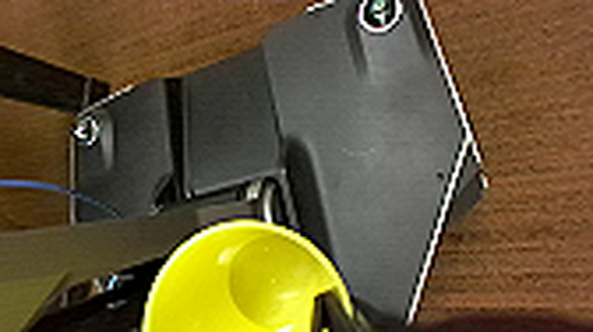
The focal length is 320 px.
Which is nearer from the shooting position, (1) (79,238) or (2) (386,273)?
(1) (79,238)

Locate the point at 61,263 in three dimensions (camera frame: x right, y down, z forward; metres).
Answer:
(-0.120, 0.050, 0.163)

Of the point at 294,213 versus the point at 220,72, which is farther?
the point at 220,72

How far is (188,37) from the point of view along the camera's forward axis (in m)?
0.696

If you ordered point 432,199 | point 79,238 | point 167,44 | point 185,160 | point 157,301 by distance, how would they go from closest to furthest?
point 157,301
point 79,238
point 432,199
point 185,160
point 167,44

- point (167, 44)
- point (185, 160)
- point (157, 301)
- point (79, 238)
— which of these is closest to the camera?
point (157, 301)

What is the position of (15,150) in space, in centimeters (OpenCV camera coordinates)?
(-79.7, -4.5, 90.7)

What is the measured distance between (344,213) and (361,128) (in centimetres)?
11.5

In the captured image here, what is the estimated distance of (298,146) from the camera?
0.445 m

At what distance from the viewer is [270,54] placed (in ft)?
1.617

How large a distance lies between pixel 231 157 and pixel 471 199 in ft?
1.170

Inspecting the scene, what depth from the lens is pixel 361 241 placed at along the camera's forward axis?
0.393 metres

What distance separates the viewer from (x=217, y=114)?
1.818ft

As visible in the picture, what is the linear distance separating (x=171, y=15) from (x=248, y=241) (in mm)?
736

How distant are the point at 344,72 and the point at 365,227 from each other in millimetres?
216

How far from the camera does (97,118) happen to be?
0.591m

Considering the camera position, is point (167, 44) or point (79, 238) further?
point (167, 44)

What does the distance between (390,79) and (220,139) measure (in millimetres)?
285

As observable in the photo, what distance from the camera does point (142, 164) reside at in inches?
21.42

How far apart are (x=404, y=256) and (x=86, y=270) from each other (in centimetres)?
31.7

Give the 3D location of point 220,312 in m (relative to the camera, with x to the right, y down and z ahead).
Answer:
(-0.038, 0.074, 0.160)

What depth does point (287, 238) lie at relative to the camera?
151mm

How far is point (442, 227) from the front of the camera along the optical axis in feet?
1.351
